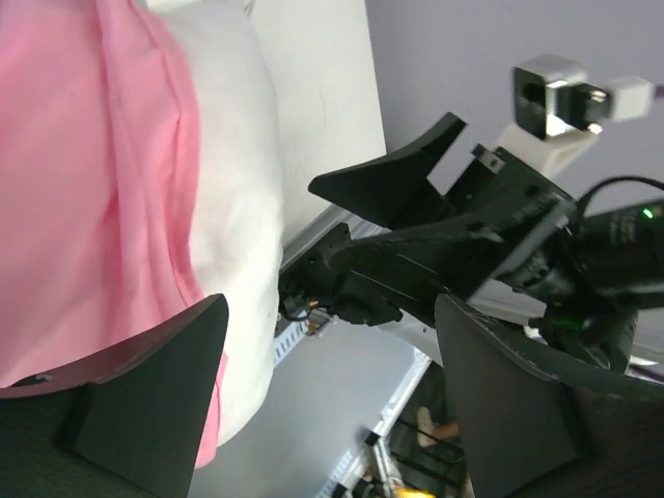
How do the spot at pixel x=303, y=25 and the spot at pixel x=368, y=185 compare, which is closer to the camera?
spot at pixel x=368, y=185
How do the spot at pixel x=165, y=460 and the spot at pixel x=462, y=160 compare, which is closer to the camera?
spot at pixel x=165, y=460
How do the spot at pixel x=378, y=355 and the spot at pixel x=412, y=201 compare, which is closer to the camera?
spot at pixel x=412, y=201
